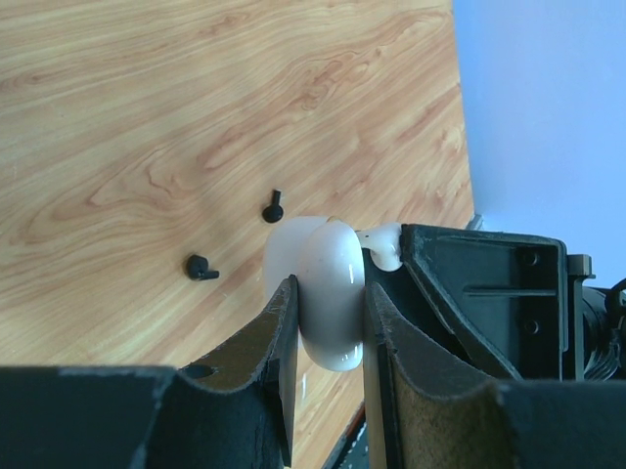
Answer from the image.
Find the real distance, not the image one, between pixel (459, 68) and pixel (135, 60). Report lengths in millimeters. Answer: 619 millimeters
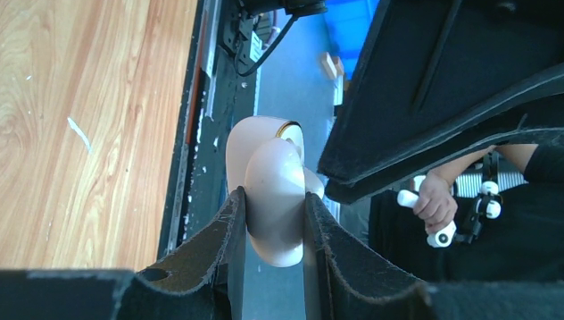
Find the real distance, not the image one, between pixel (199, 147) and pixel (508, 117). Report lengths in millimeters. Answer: 355 millimeters
